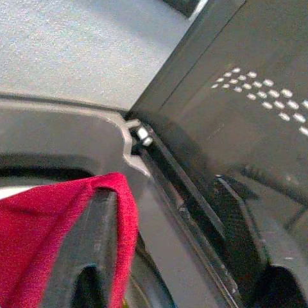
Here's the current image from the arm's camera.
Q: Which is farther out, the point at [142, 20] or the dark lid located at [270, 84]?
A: The point at [142, 20].
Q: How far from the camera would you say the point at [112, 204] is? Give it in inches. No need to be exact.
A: 4 inches.
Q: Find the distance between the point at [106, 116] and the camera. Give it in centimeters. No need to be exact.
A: 32 centimeters.
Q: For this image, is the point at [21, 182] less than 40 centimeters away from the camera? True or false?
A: True.
